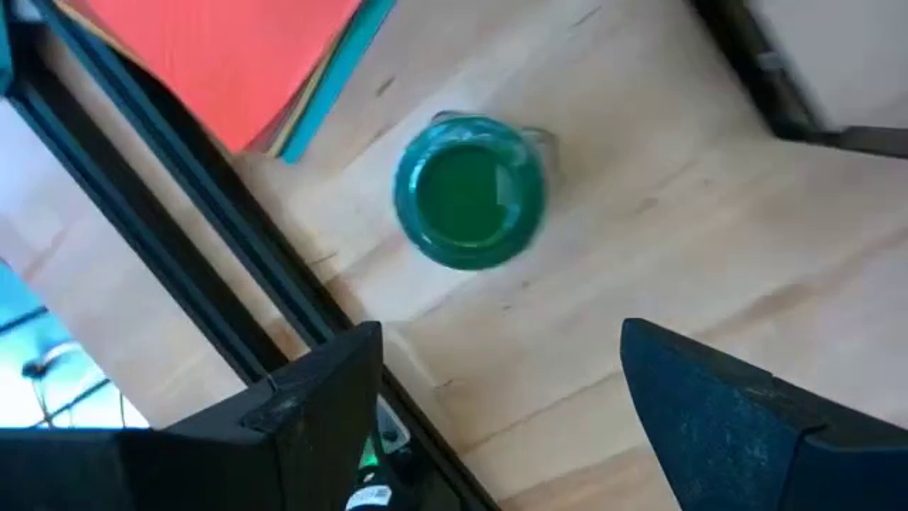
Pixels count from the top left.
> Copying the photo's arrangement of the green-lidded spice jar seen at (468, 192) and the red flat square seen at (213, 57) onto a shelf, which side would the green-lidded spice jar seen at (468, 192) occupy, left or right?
right
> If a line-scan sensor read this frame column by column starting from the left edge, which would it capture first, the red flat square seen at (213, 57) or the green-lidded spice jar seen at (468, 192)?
the red flat square
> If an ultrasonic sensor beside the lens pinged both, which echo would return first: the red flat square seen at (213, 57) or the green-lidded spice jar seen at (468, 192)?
the green-lidded spice jar
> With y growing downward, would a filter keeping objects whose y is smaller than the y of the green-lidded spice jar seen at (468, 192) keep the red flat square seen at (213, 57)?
yes
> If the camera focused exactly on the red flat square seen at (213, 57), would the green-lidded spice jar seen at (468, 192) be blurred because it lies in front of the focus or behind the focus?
in front of the focus
